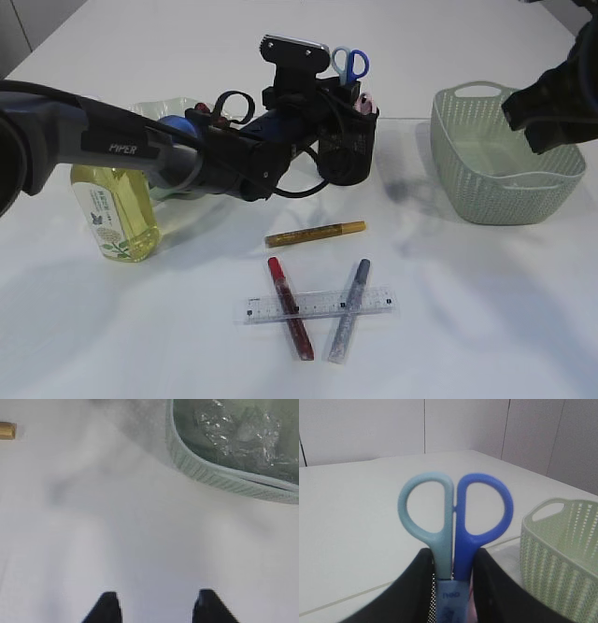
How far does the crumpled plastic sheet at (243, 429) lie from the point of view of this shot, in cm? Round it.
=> 32
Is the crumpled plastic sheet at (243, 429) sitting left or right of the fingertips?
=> right
